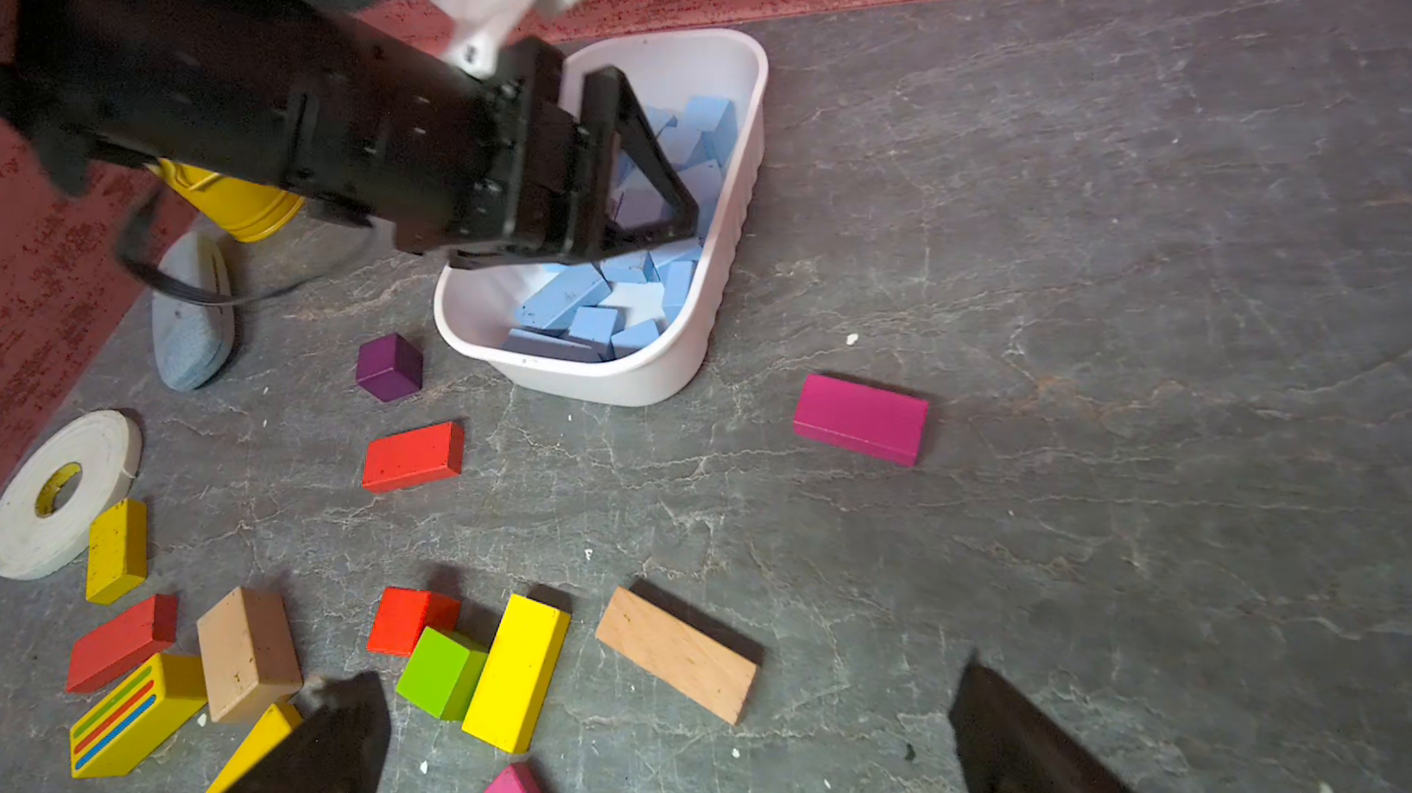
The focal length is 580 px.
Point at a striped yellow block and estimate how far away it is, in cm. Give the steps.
Pixel: (133, 713)
Opposite edges: (111, 689), (160, 744)
Apparent size = √((160 − 111)² + (744 − 689)²) = 74 px
True size ≈ 3.9 cm
Depth = focal length × true size ÷ apparent size = 580 × 3.9 ÷ 74 = 30.6 cm
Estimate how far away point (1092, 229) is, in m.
0.32
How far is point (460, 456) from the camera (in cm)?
36.2
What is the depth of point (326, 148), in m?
0.17
